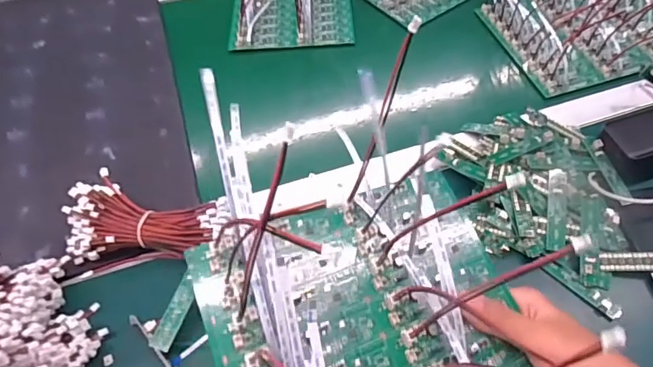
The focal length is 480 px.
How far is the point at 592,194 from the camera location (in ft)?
1.525

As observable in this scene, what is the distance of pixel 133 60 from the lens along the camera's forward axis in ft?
2.161

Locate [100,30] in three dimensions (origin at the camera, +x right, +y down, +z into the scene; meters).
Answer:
(-0.313, -0.216, 0.699)

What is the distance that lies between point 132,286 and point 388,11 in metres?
0.484

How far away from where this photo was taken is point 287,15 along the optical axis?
2.257 ft

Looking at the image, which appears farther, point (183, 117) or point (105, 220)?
point (183, 117)

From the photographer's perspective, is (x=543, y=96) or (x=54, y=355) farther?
(x=543, y=96)

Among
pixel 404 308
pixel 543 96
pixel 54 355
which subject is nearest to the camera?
pixel 404 308

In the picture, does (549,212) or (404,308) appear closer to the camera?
(404,308)

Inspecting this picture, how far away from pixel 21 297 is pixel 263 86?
0.346 meters

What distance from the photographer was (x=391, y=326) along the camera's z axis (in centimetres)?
28.2

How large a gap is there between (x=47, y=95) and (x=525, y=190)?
0.577 m

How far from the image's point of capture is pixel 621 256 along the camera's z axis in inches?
16.88

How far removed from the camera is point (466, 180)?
50.4 centimetres

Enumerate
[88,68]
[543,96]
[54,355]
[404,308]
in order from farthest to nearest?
[88,68] > [543,96] > [54,355] > [404,308]

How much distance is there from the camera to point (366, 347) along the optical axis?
27.6 centimetres

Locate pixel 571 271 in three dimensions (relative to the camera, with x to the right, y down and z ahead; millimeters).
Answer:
(230, 82, 433)

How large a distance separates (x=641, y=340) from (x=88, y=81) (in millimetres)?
681

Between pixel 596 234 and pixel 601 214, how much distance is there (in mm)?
21

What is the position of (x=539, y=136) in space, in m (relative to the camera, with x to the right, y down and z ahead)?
(0.228, -0.050, 0.490)

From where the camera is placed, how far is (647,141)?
455 mm

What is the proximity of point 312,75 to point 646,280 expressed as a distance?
0.454m

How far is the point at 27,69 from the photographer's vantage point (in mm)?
656
